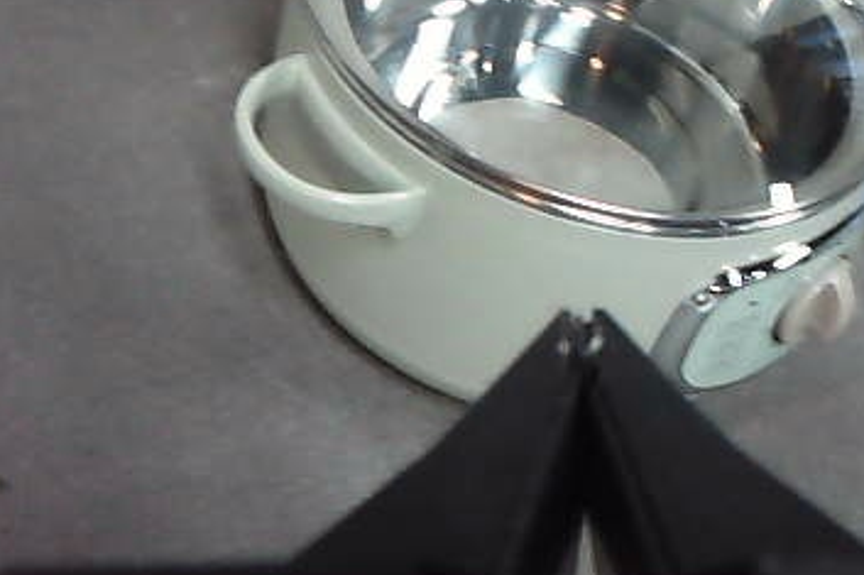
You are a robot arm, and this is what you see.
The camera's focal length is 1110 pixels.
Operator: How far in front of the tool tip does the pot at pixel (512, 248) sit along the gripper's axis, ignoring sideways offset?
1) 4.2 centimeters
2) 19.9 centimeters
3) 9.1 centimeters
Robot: 2
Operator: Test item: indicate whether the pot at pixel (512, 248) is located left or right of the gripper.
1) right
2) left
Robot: 2
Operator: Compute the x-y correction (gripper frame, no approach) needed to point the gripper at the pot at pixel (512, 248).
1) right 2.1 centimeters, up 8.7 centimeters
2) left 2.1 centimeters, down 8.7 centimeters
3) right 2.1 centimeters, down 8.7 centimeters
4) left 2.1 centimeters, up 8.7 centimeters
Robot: 2
